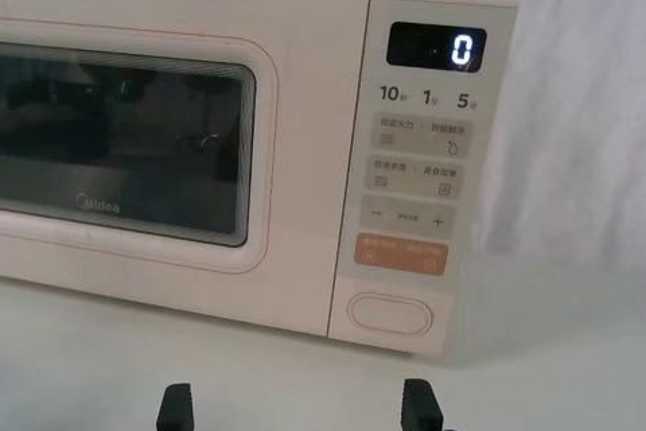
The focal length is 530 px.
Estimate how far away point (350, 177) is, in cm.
33.2
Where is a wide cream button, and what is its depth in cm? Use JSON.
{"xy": [390, 311], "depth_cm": 36.0}
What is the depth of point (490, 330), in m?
0.429
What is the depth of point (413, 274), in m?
0.346
